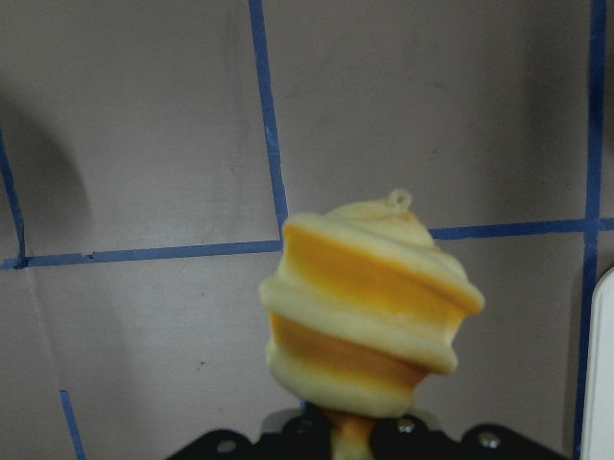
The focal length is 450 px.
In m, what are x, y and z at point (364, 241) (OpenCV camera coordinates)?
(0.016, 0.003, 0.128)

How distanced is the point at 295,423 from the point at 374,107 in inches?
10.64

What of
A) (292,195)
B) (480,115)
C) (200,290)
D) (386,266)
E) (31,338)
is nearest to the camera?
(386,266)

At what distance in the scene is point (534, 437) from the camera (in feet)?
1.285

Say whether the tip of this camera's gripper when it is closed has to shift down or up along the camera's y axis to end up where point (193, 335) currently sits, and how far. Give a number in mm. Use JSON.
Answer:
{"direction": "down", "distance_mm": 40}

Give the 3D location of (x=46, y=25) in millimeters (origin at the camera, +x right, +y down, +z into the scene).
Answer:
(-210, -164, 354)

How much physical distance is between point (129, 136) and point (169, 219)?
0.076 m

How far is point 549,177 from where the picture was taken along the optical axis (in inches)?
13.18

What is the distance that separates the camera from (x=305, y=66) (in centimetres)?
33.7

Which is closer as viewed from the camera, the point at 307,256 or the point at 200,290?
the point at 307,256

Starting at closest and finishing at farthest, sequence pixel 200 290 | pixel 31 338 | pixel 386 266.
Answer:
pixel 386 266, pixel 200 290, pixel 31 338

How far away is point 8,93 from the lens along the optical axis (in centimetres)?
37.3

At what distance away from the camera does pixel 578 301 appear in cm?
35.6

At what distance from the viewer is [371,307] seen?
0.418ft

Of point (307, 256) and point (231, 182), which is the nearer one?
point (307, 256)

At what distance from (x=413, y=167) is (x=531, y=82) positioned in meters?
0.101

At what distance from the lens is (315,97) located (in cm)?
34.2

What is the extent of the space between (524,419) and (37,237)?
18.21 inches

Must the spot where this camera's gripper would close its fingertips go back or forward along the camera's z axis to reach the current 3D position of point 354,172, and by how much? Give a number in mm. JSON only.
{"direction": "forward", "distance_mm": 193}

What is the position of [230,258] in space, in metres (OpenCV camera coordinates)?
(-0.068, 0.024, 0.386)

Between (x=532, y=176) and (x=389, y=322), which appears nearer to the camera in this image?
(x=389, y=322)

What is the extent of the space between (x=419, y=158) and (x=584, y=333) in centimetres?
19.8

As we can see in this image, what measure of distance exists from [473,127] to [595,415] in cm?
26.7

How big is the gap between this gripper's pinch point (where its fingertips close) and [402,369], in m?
0.040

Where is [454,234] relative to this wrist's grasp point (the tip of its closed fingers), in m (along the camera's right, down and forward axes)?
(0.104, -0.054, 0.195)

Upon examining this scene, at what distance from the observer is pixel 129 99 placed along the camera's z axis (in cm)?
36.1

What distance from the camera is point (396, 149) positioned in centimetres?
34.4
